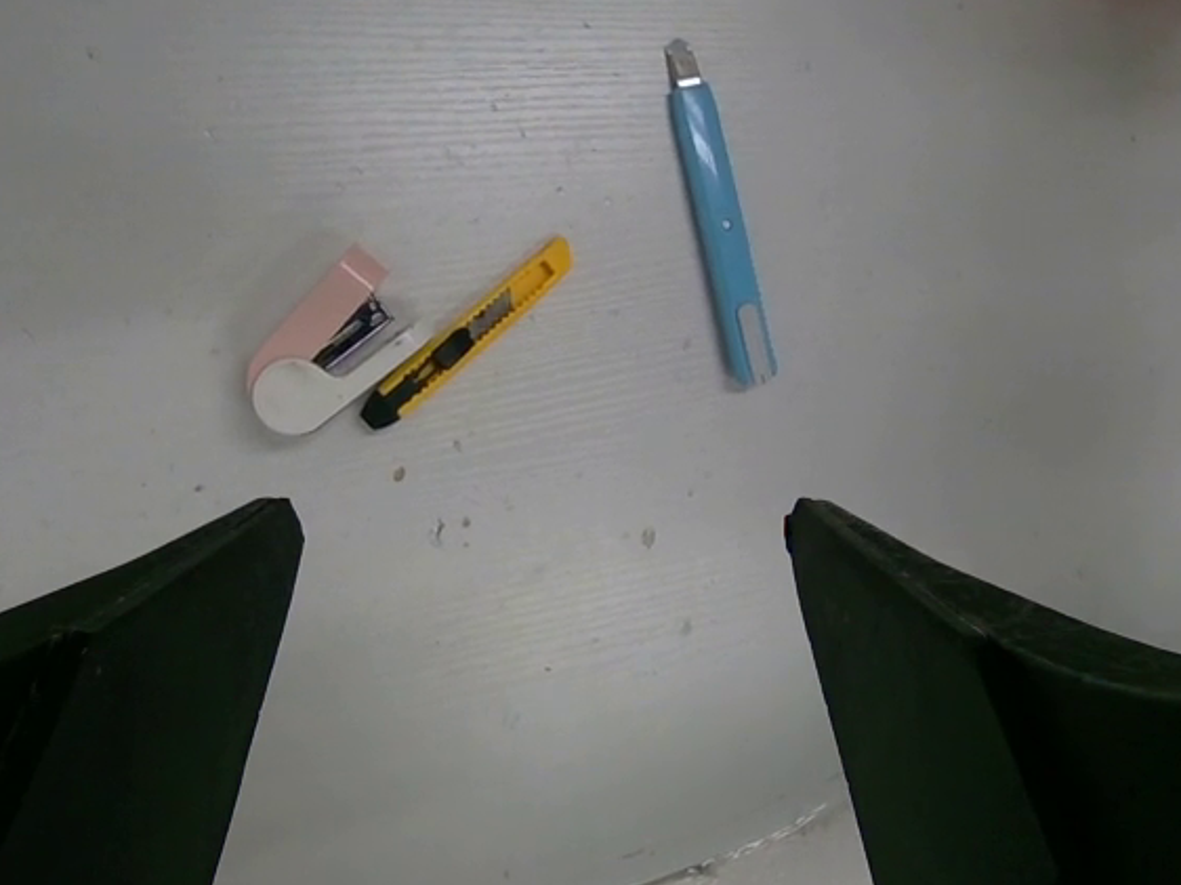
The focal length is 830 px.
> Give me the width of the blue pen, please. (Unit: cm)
2.1 cm
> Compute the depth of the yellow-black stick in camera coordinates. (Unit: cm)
30.8 cm
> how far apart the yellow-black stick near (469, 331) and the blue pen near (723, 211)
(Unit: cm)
11.6 cm
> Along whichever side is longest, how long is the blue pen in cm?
14.1 cm
